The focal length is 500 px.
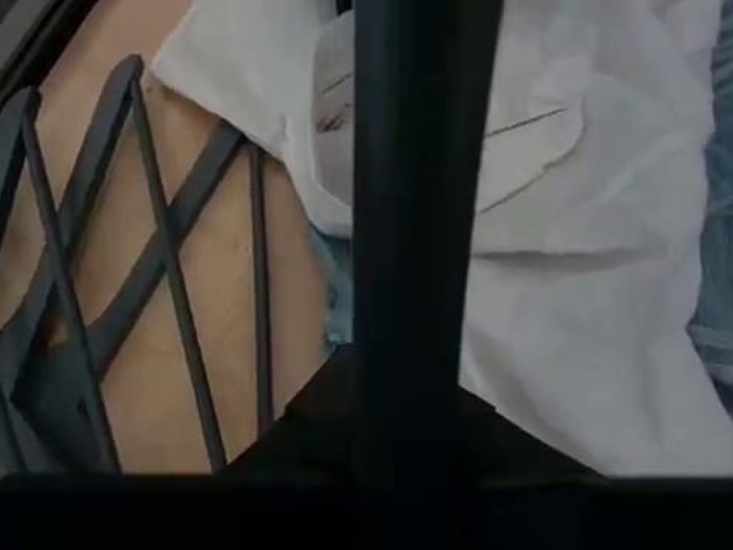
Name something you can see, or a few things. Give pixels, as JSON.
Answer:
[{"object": "dark bar", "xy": [410, 229]}]

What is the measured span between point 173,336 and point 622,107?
0.29 m

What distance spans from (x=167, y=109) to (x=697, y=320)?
37.8 cm

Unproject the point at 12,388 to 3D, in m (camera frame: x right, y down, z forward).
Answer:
(-0.218, 0.070, 0.284)

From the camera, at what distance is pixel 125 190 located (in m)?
0.35

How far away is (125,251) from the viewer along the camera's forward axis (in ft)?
1.10

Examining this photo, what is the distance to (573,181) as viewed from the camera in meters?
0.26

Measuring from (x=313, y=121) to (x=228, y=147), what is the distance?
84 millimetres

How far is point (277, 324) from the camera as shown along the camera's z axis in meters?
0.33

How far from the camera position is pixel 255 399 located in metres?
0.31

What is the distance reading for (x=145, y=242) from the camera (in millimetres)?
337

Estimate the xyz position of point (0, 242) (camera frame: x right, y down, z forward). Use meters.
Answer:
(-0.236, -0.021, 0.298)

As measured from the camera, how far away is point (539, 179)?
27.0 cm

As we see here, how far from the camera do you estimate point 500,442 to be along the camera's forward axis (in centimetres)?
6.5

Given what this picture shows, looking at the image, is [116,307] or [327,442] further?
[116,307]

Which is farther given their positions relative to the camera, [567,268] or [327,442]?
[567,268]

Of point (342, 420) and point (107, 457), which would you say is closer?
point (342, 420)

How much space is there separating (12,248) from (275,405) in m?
0.21
